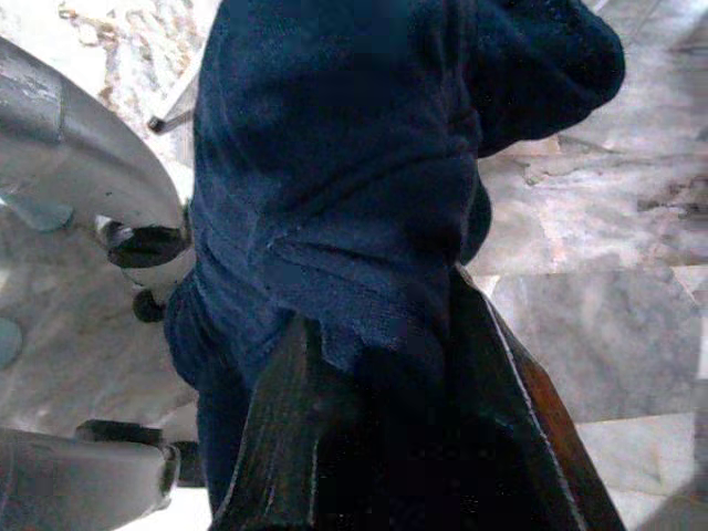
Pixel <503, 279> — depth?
905 millimeters.
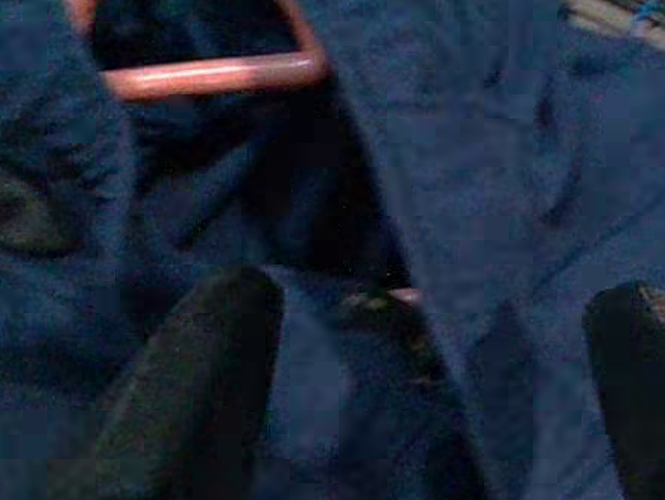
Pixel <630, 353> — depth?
78 millimeters.
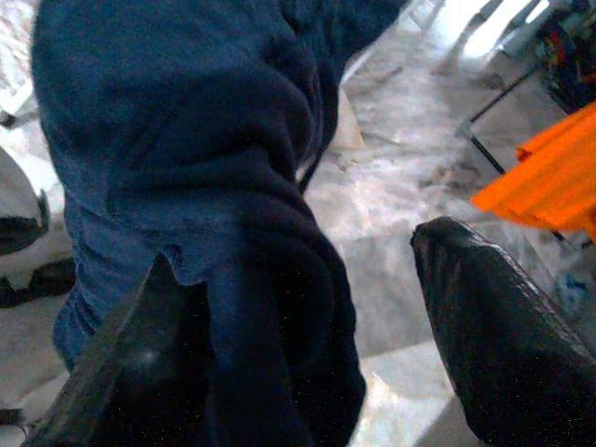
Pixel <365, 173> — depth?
1100 millimeters.
